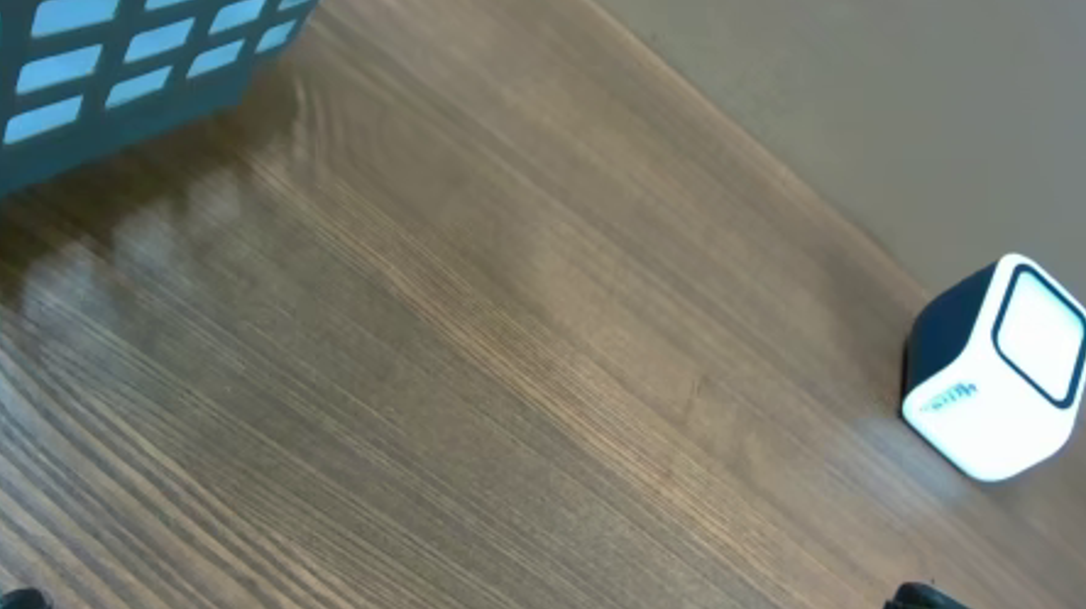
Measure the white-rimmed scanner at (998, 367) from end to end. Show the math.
Real span ≈ 11.8 cm
Endpoints: (933, 302), (1068, 436)
Apparent span = √((1068 - 933)² + (436 - 302)²) = 190 px
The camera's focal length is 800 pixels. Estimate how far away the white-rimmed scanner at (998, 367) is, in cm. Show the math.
Distance from the camera = focal length · real span / apparent span = 800 · 11.8 / 190 = 49.7 cm
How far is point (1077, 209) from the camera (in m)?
0.562
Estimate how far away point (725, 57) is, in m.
0.598
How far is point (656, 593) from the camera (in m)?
0.334
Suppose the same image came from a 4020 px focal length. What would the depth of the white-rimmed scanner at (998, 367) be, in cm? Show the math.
Distance from the camera = focal length · real span / apparent span = 4020 · 11.8 / 190 = 249.7 cm
